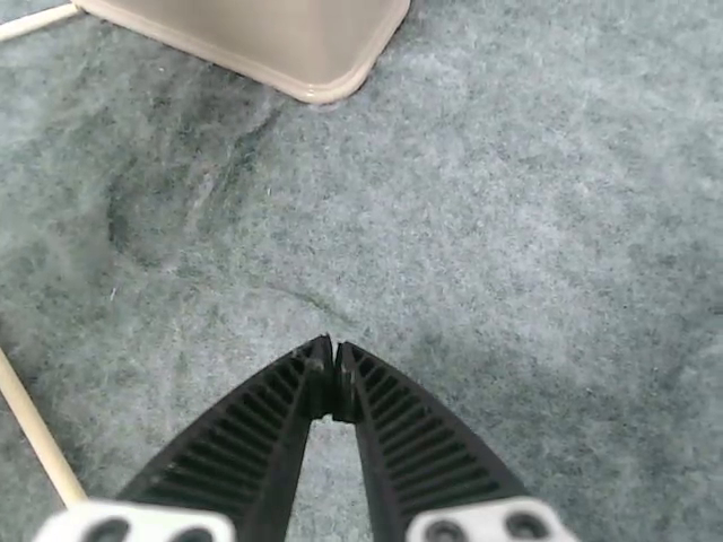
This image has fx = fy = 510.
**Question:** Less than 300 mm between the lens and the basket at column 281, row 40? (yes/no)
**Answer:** Yes

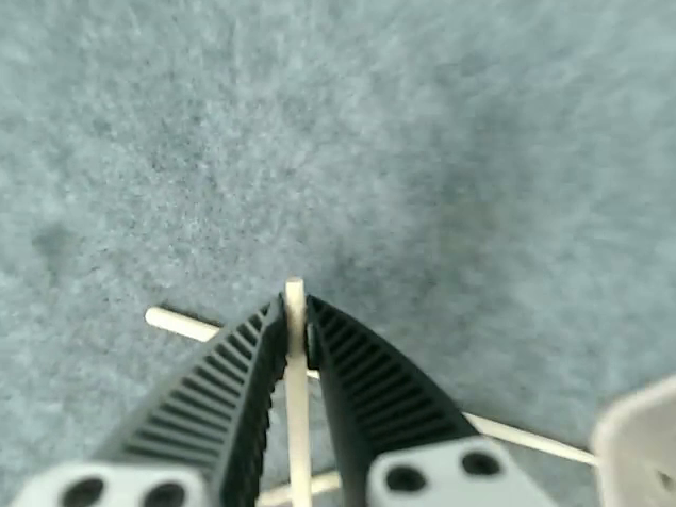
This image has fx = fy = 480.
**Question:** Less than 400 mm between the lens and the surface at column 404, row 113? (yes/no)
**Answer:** Yes

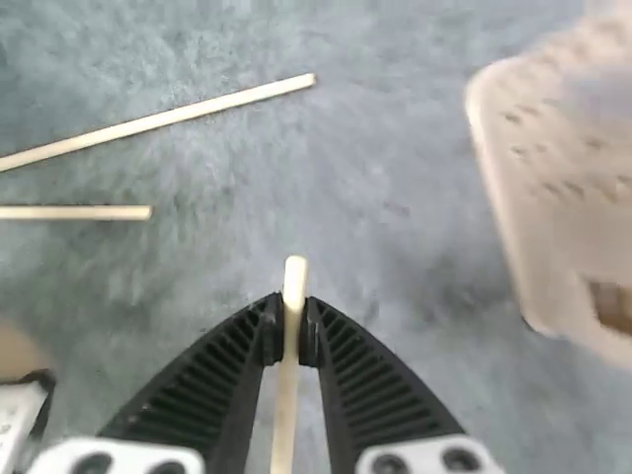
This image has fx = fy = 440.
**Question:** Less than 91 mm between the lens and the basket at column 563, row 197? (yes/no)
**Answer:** No

